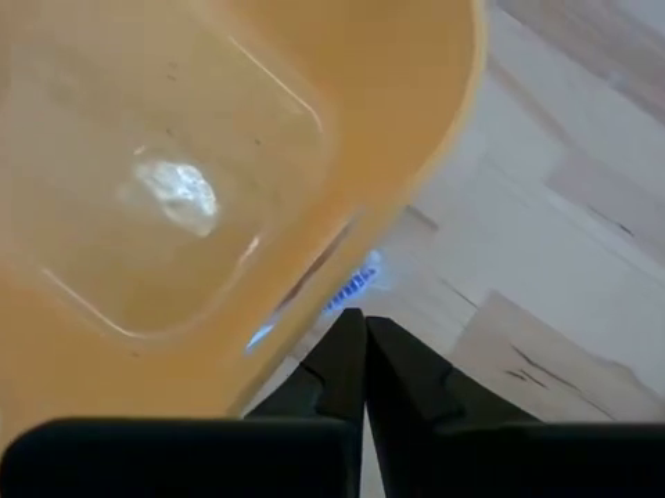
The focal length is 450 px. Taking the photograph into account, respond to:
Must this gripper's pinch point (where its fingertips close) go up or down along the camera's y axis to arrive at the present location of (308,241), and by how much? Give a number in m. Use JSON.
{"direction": "up", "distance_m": 0.022}

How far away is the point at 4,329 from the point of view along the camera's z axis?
0.481ft

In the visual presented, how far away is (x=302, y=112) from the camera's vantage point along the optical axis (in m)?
0.16

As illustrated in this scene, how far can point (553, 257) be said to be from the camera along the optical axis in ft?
0.57

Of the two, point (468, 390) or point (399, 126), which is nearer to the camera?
point (468, 390)

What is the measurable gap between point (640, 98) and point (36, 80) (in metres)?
0.22

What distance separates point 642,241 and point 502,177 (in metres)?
0.06

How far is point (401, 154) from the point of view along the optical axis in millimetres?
148

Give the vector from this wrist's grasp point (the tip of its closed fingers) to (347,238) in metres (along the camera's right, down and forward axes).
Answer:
(-0.003, -0.023, 0.042)

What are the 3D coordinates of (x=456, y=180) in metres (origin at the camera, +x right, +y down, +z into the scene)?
(0.046, -0.026, 0.170)

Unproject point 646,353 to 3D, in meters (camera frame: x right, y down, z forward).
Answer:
(0.122, 0.041, 0.177)

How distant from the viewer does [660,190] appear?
0.567 feet

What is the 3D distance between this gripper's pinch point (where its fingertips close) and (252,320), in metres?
0.06

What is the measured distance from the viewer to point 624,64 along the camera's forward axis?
0.17m

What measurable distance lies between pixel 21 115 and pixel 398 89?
12.6 cm

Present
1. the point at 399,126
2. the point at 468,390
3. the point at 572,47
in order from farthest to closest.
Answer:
the point at 572,47 > the point at 399,126 > the point at 468,390

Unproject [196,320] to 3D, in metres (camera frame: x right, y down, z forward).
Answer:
(-0.048, 0.025, 0.158)

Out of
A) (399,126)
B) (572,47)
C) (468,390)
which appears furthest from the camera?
(572,47)

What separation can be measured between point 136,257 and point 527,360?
0.495 ft

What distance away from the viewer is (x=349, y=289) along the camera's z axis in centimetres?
17.0

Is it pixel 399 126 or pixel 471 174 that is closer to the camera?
pixel 399 126

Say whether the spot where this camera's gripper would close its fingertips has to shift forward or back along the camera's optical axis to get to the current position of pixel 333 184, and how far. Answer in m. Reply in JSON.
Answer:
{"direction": "forward", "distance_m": 0.047}

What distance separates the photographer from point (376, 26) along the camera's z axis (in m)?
0.15

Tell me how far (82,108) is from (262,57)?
0.06 metres

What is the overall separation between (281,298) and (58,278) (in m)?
0.08

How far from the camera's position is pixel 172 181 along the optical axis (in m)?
0.15
